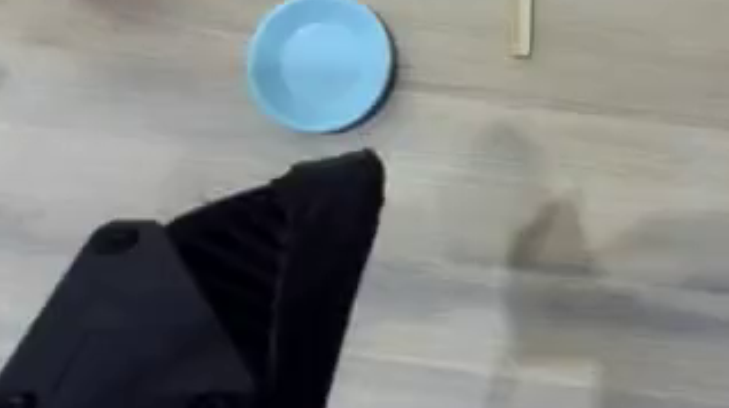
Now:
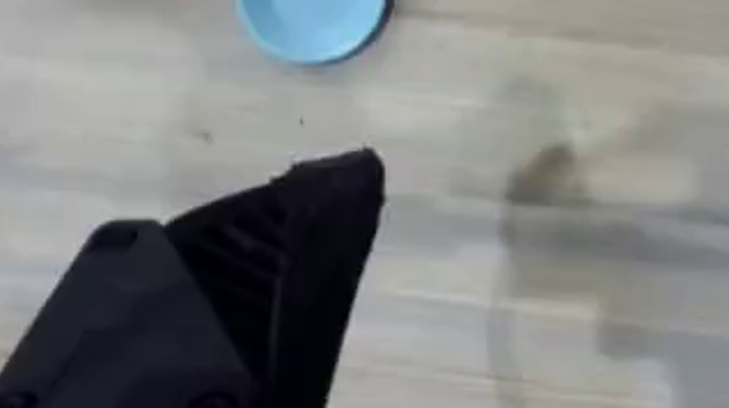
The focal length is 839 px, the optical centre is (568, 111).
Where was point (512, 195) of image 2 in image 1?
[510, 262]
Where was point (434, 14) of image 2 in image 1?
[435, 87]
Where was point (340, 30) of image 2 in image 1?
[345, 101]
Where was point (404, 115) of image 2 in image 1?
[405, 183]
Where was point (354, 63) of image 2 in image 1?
[357, 132]
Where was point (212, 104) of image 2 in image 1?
[219, 172]
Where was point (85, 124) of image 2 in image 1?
[95, 191]
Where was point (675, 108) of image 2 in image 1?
[665, 177]
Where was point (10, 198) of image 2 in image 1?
[15, 263]
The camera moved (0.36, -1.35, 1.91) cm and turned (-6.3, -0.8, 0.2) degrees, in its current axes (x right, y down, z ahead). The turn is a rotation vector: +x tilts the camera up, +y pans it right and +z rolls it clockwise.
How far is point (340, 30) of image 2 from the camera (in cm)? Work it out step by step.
Match in image 1: (345, 101)
Lens distortion: small
Corrected for the turn = (345, 101) rotated by (6.3, 0.8, -0.2) degrees = (356, 9)
Disparity in y = 9 - 30 = -21 px
Pixels from centre = 9 - 111 = -102 px
Depth = (focal length * move down - pixels from centre * move ahead) / disparity = (839 * (-1.35) - (-102) * 1.91) / (-21) = (-1132.65 - (-194.82)) / (-21) = -937.83 / (-21) = 44.7 cm
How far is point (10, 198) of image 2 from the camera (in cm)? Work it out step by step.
Match in image 1: (15, 263)
Lens distortion: small
Corrected for the turn = (15, 263) rotated by (6.3, 0.8, -0.2) degrees = (39, 170)
Disparity in x = 39 - 10 = 29 px
Pixels from centre = 39 - 568 = -529 px
Depth = (focal length * move right - pixels from centre * move ahead) / disparity = (839 * 0.36 - (-529) * 1.91) / 29 = (302.04 - (-1010.39)) / 29 = 1312.43 / 29 = 45.3 cm
